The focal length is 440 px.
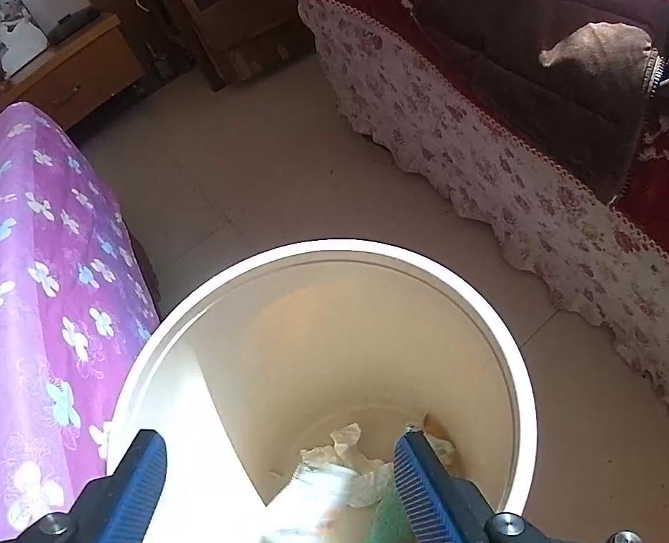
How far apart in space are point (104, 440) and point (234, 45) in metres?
1.259

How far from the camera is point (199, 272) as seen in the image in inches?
33.40

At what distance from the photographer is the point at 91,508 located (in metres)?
0.070

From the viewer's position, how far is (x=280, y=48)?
1283 mm

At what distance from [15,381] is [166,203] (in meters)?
0.887

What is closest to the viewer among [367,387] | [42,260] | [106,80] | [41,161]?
[42,260]

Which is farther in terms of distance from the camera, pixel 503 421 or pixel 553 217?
pixel 553 217

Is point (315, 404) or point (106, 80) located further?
point (106, 80)

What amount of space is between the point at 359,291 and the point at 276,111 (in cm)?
96.9

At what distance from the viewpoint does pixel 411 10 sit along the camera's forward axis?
46.1 cm

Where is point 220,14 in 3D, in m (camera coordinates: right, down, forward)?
(-0.309, -0.779, 1.122)

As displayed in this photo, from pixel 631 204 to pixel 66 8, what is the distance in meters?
1.798

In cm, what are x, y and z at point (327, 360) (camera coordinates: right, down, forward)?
(-0.6, 8.1, 39.7)

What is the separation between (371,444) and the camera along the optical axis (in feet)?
1.430

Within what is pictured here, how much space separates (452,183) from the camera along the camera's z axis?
2.322 ft

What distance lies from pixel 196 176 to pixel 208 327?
0.838 meters

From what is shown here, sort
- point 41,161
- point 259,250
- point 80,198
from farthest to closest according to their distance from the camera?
point 259,250
point 80,198
point 41,161

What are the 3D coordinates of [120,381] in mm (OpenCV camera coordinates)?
(-183, 92, 336)

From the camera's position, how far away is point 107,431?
0.267 metres

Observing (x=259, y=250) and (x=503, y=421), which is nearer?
(x=503, y=421)

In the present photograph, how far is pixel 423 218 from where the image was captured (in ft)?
2.576

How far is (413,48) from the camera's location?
1.629 ft

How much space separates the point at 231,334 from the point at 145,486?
24.8 cm
